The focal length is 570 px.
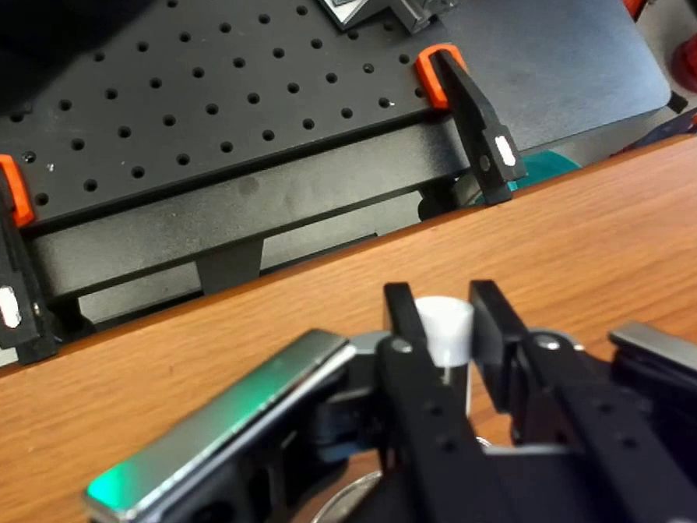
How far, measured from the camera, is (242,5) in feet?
1.155

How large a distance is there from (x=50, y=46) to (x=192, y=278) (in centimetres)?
15.4

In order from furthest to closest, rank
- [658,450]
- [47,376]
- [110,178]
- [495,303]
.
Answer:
[110,178] > [47,376] > [495,303] > [658,450]

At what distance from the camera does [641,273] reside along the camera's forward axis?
0.340 m

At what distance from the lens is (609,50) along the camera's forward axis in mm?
405

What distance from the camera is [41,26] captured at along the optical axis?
32.7 cm

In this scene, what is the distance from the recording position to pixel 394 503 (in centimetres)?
8.7

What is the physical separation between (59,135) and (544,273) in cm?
28.1

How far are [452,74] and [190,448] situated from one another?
301 millimetres

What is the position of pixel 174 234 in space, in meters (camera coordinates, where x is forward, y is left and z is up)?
(0.319, 0.097, 0.015)

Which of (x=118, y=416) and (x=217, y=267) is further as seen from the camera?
(x=217, y=267)

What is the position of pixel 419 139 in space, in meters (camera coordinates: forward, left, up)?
(0.361, -0.045, 0.077)

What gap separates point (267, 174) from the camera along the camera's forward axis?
33.8 cm

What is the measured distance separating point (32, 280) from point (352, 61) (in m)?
0.219

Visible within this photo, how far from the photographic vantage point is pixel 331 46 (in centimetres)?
35.5

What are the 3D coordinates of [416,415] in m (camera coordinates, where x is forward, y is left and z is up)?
(0.098, -0.012, -0.026)

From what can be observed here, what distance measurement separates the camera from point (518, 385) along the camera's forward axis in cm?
12.7

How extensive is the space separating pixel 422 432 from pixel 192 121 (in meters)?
0.276

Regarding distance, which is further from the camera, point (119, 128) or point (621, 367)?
point (119, 128)

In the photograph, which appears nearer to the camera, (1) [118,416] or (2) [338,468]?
(2) [338,468]

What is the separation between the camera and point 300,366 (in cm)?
11.7

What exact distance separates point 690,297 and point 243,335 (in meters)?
0.263

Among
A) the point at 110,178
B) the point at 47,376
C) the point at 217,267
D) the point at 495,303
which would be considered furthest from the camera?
the point at 217,267
